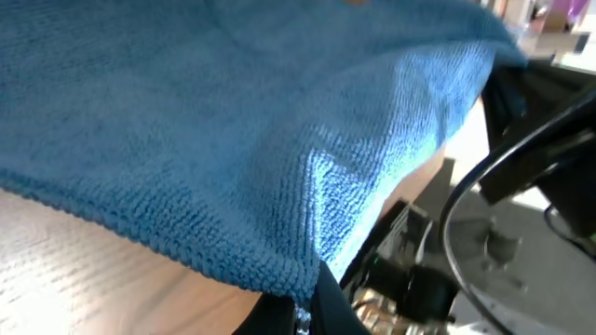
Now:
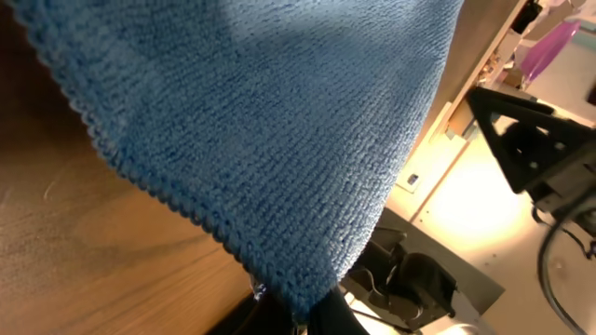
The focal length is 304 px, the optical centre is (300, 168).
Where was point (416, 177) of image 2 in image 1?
hidden
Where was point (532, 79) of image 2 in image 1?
[578, 12]
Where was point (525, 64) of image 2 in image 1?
[559, 2]
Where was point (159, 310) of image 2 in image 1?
out of view
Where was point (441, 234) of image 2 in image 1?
hidden
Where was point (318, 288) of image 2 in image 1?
on the gripper
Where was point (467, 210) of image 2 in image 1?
hidden
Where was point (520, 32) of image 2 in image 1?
out of view
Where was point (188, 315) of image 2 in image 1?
out of view
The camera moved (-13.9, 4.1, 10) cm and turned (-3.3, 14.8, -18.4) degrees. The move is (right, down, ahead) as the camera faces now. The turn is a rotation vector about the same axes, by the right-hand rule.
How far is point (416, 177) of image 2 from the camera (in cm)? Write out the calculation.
Match in image 1: hidden, so can't triangulate
Estimated depth: about 340.3 cm
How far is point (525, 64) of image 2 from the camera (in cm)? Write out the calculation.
Match in image 1: (559, 2)
Lens distortion: small
Corrected for the turn = (559, 2) rotated by (3.3, -14.8, 18.4) degrees = (484, 77)
Disparity in x = 484 - 525 = -41 px
Pixels from centre = 484 - 300 = 184 px
Depth = (focal length * move right - pixels from centre * move ahead) / disparity = (304 * (-13.9) - 184 * 10) / (-41) = (-4225.6 - 1840) / (-41) = -6065.6 / (-41) = 147.9 cm
